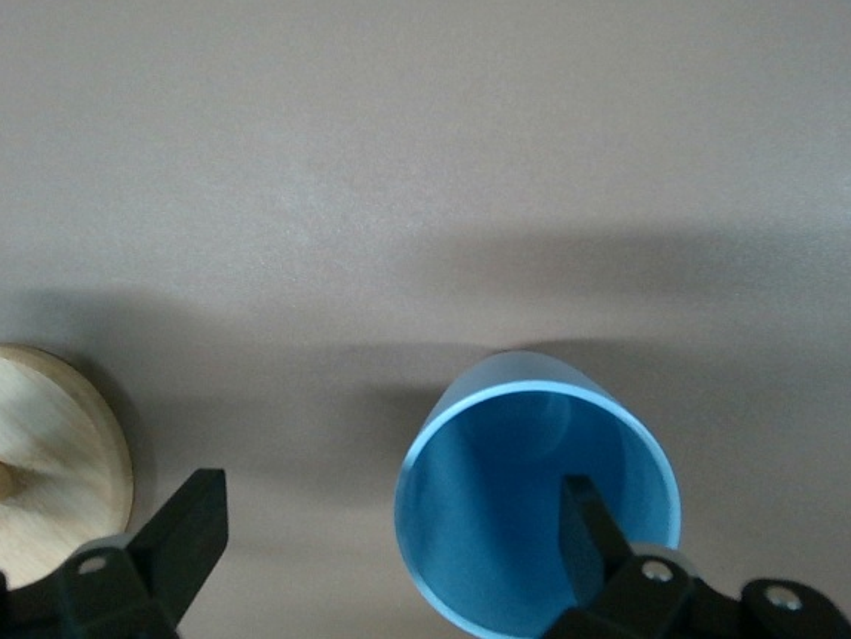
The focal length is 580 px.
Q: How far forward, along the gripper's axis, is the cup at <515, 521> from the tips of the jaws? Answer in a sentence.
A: Along the gripper's pointing direction, the cup at <515, 521> lies ahead of the fingertips by 0.057 metres.
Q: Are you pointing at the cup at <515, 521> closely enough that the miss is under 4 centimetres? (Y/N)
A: N
